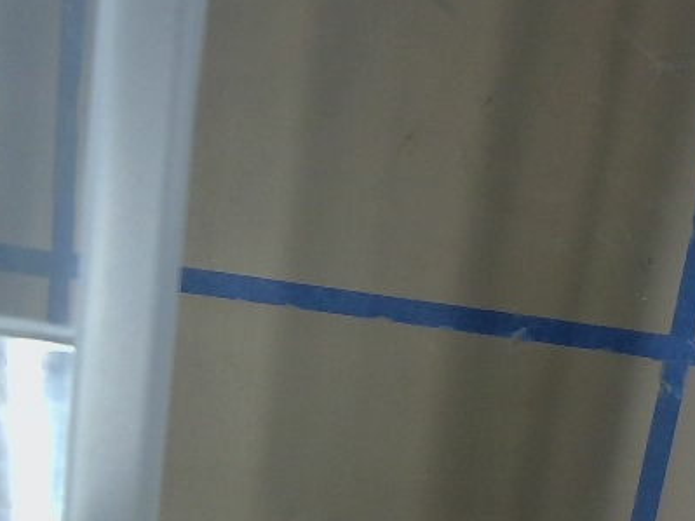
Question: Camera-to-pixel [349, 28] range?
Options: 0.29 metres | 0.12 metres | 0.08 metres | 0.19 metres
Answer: 0.29 metres

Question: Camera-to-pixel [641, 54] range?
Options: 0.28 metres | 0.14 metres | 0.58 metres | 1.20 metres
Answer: 0.28 metres

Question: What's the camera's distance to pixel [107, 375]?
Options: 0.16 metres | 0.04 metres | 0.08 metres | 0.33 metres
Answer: 0.33 metres

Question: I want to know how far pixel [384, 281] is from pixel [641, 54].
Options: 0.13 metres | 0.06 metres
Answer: 0.13 metres

